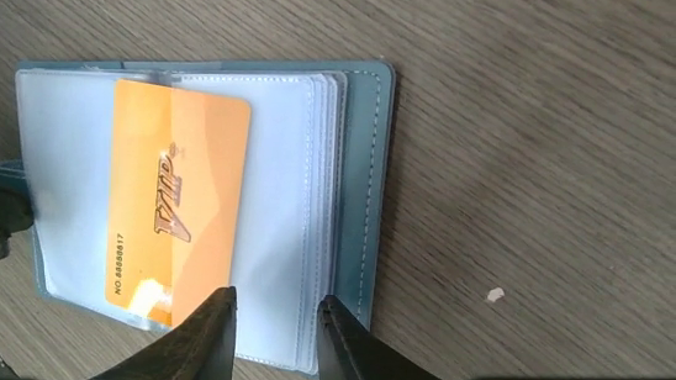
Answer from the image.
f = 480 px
If the hand sits mid-frame, which side of it, left or right, has less room to spare because of the orange-tan card seen at (178, 141)?
Answer:
left
Is pulling the blue wallet to the left in the photo a way to move it away from the orange-tan card seen at (178, 141)?
Answer:
no
